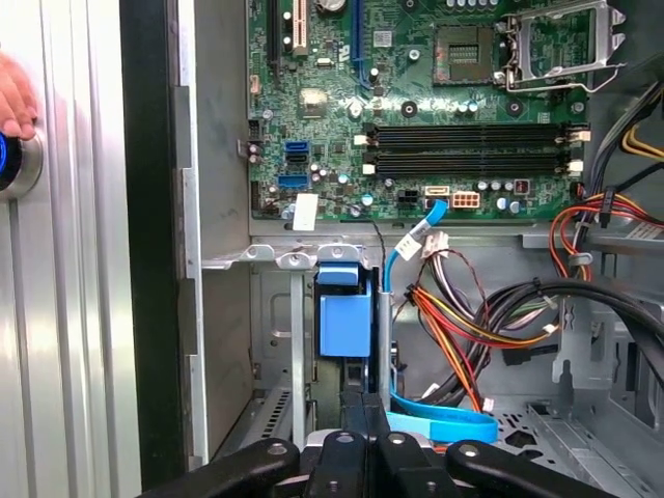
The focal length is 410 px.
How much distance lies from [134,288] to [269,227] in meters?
0.17

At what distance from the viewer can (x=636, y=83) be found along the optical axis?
11.00 inches

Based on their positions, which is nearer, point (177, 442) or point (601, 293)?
point (177, 442)

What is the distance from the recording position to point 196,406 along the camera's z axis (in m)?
0.17

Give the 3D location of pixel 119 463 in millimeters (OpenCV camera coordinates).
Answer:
(-189, 186, 362)

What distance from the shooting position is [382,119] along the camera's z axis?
0.994 feet

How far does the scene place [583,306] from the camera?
0.26m

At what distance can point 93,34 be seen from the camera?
12.99 inches

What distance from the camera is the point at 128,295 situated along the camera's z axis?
0.35m

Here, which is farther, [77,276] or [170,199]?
[77,276]

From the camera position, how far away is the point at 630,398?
0.31 meters

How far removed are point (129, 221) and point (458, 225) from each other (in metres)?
0.23

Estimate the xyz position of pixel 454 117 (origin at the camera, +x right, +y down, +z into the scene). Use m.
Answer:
(0.090, -0.100, 0.298)

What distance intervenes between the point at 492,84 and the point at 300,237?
0.18 meters

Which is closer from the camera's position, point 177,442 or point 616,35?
point 177,442

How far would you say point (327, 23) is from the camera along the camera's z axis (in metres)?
0.30

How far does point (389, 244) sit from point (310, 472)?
0.753 feet
